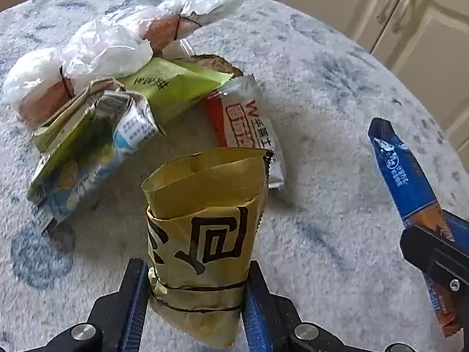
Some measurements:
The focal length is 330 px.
Compared with panning left, does panning the camera right carry less or more chance of the crumpled blue-and-green carton seen at (90, 146) blocking the middle of the view?
A) less B) more
Answer: A
If the camera were pointing due north, would the green wrapper seen at (174, 86) be west or east of the white-and-red wrapper seen at (246, 125)?
A) west B) east
Answer: A
After turning the printed photo 360 degrees, which side of the white-and-red wrapper seen at (246, 125) is the green wrapper seen at (174, 86) on, right or left?
A) left B) right
Answer: A
